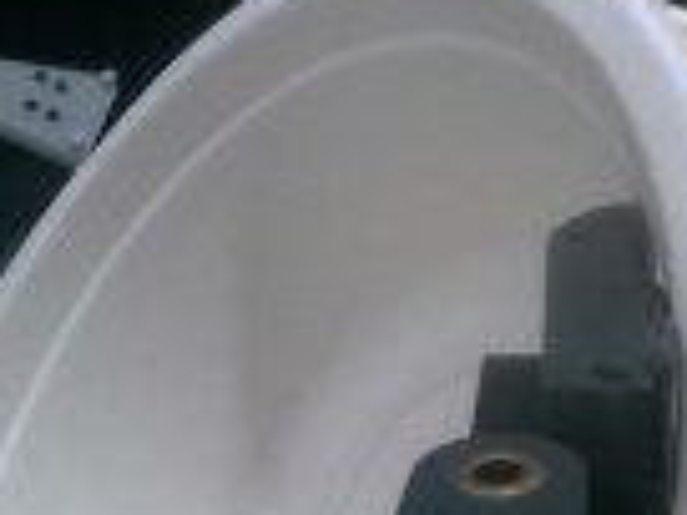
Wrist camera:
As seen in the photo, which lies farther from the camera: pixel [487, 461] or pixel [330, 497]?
pixel [330, 497]
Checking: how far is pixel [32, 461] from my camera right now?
7.7 inches
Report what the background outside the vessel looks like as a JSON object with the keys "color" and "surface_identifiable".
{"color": "very dark, nearly black with a greenish tint", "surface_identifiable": false}
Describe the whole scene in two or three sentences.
A pale, round, bowl-like vessel fills most of the view, seen from close up so that its smooth inside and curved rim are visible. Dark grey gripper parts, one with a brass-coloured ring around a hole, reach in at the lower right. At the upper left, a whitish piece with four small dark holes shows against a very dark background.
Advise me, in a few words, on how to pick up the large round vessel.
Pinch its rim gently and keep it level.
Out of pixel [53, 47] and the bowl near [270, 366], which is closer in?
the bowl near [270, 366]
